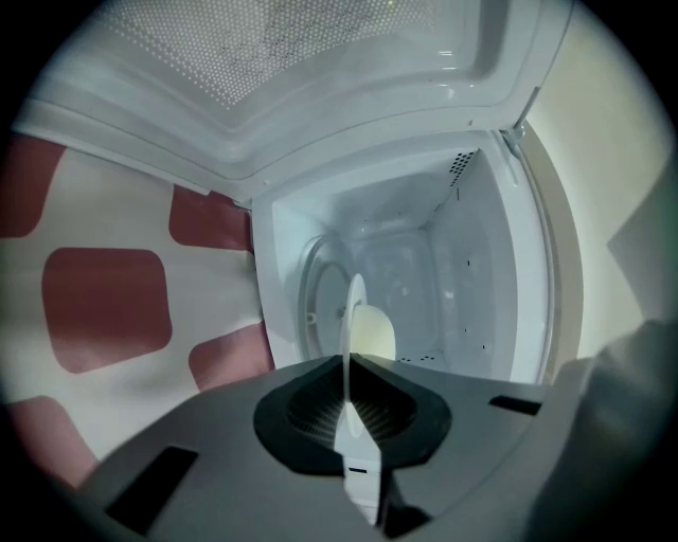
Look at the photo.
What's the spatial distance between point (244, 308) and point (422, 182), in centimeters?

approx 23 cm

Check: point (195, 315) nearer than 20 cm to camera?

yes

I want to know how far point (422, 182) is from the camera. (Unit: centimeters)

I'd say 15 cm.

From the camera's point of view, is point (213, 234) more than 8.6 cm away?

yes

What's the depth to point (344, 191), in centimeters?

About 14 cm from the camera.

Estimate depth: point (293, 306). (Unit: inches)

5 in or so.

